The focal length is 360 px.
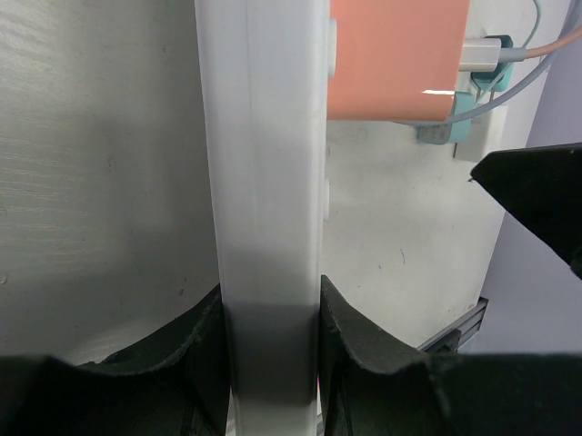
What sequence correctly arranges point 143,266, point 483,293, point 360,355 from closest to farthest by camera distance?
point 360,355 → point 143,266 → point 483,293

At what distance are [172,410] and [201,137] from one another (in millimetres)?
106

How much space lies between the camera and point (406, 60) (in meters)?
0.107

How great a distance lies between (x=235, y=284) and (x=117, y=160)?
6.1 cm

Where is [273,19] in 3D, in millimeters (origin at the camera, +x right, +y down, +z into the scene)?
(-5, -45, 79)

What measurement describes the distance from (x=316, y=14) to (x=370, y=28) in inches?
1.31

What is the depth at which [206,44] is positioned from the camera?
81mm

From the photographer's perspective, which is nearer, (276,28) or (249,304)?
(276,28)

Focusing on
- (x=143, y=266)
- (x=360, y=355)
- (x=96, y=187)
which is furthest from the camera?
(x=143, y=266)

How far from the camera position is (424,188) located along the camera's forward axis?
33.3 cm

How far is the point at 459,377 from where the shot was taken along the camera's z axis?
33 mm

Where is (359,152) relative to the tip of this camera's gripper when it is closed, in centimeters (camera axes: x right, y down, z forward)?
(5.0, -7.0, 8.6)

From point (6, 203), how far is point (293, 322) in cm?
9.0

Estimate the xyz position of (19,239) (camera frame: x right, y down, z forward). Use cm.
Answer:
(-8.3, 0.6, 10.5)

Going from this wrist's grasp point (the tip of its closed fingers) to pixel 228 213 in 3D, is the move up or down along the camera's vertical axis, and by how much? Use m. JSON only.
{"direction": "up", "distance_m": 0.026}

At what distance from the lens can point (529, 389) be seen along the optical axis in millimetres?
32

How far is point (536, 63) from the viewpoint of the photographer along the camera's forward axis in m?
0.540

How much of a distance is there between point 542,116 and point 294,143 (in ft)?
2.548

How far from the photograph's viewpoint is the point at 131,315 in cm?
14.0

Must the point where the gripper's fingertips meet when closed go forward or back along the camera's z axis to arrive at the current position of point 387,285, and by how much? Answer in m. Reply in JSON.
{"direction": "forward", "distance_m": 0.181}

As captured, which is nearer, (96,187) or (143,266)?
(96,187)

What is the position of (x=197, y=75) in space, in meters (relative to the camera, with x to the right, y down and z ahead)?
(-0.038, -0.055, 0.134)

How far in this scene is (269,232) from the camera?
9.7 cm

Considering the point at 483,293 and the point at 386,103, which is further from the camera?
the point at 483,293

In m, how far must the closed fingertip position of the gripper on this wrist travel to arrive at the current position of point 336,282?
0.116

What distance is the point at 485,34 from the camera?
344 millimetres

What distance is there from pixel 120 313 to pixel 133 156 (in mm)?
61
